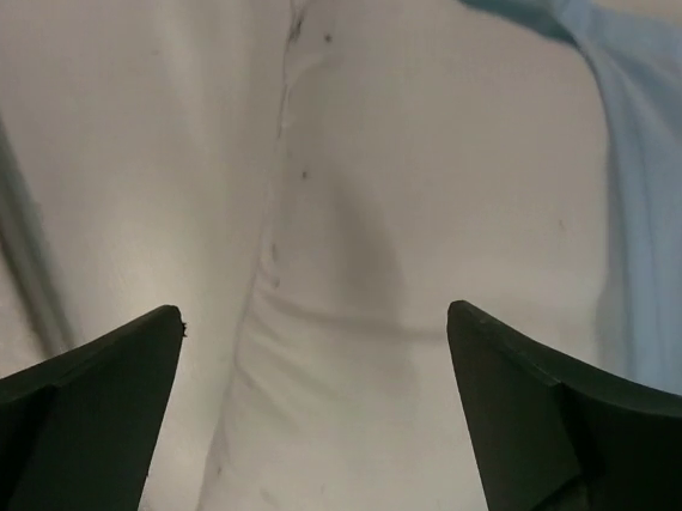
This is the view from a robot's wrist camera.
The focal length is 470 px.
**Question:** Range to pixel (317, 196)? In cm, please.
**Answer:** The camera is 33.6 cm from pixel (317, 196).

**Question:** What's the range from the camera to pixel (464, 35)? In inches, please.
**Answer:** Somewhere near 12.6 in.

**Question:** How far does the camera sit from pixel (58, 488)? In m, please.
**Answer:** It's roughly 0.081 m from the lens.

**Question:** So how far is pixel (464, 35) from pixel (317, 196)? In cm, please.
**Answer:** Looks like 15.0 cm.

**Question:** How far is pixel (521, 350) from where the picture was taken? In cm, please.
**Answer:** Roughly 10.1 cm from the viewpoint.

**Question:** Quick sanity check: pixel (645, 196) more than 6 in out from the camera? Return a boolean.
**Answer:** true

